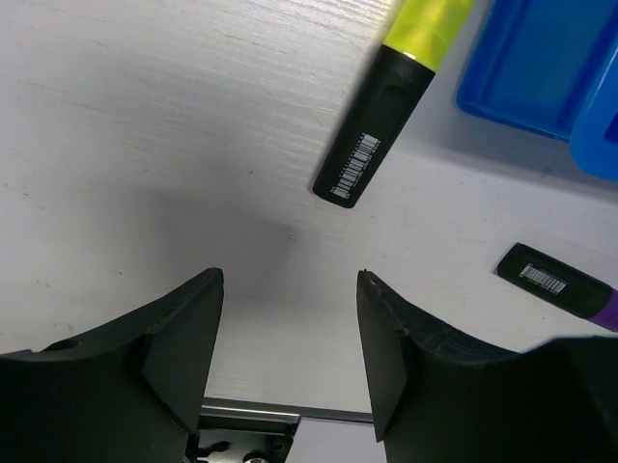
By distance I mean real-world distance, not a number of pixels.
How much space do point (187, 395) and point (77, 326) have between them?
0.151 m

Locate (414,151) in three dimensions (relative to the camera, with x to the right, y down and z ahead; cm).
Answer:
(5.8, -4.2, 19.3)

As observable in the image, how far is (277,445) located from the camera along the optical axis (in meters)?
0.282

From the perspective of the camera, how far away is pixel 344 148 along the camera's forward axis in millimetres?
175

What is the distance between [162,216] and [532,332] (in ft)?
0.841

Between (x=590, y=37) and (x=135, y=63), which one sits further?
(x=135, y=63)

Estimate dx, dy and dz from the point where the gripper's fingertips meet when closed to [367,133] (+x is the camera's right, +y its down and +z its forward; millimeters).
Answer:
(35, -63, 22)

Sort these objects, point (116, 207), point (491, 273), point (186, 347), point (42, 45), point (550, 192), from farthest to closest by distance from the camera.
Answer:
point (491, 273) → point (550, 192) → point (116, 207) → point (42, 45) → point (186, 347)

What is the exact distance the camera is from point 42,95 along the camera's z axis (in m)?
0.162

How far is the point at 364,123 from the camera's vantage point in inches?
6.68

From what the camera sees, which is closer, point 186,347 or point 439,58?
point 186,347

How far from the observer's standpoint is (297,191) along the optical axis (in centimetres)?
19.6

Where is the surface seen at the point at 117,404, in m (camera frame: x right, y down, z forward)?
(-0.033, 0.031, 0.068)

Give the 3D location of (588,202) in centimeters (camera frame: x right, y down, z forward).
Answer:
(16.7, -1.9, 21.8)

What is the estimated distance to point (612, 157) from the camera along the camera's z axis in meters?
0.112

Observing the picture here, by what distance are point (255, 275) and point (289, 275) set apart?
0.064 feet

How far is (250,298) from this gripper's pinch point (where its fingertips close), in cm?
8.2

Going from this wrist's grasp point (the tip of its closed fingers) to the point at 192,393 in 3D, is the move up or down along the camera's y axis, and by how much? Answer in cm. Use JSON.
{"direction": "down", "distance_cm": 3.0}

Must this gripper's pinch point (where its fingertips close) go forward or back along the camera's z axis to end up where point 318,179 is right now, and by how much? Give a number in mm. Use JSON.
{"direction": "forward", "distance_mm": 37}

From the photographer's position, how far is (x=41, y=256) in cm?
19.8

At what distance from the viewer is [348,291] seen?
9.05 inches

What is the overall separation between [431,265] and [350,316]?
0.194ft

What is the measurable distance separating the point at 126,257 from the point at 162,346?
0.131 m

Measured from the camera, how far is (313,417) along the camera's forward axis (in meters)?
0.279

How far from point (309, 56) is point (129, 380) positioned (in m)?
0.147

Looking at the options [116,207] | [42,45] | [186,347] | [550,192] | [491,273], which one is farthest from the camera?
[491,273]

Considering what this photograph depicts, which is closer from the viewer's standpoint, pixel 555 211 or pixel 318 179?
pixel 318 179
